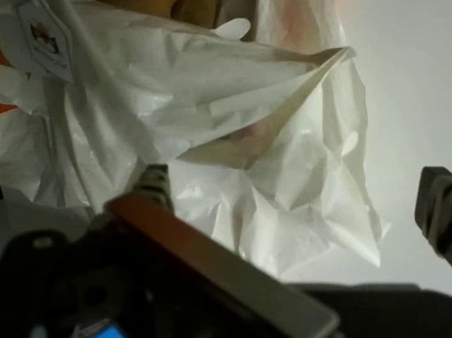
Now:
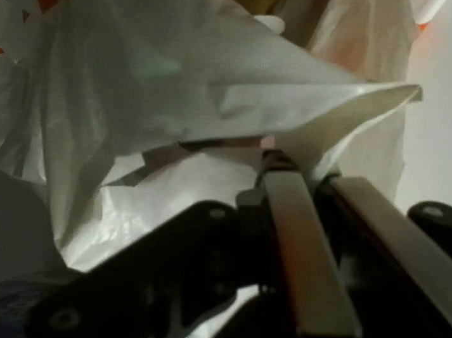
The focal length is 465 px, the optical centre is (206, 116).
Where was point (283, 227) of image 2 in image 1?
on the gripper
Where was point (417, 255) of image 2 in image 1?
on the gripper
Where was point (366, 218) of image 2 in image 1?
on the gripper
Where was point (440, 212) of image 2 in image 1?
on the gripper
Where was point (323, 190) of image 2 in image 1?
on the gripper
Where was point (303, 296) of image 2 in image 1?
on the gripper
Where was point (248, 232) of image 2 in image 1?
on the gripper
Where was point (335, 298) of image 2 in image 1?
on the gripper
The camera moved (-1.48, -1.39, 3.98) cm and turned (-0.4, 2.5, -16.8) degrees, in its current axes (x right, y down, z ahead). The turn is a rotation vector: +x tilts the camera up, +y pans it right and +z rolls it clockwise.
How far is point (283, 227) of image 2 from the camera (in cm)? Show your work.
Same point in image 1: it moves with the camera, so can't triangulate
Depth ~ 10.7 cm
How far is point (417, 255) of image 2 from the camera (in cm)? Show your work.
Same point in image 1: it moves with the camera, so can't triangulate
Depth ~ 9.6 cm
